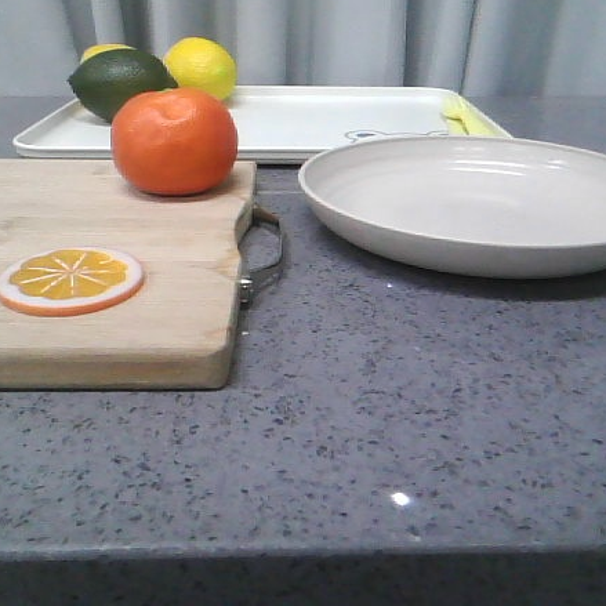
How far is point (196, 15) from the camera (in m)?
0.775
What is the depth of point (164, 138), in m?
0.352
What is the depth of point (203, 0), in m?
0.791
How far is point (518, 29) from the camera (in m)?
0.760
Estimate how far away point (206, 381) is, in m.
0.234
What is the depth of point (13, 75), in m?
0.748
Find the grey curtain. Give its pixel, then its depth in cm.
(485, 18), 73.3 cm
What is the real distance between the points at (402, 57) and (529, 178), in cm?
39.8
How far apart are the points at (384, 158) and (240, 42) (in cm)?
36.2
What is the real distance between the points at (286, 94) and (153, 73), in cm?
17.5
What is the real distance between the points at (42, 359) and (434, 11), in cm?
64.9
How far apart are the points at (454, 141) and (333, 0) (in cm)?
36.5
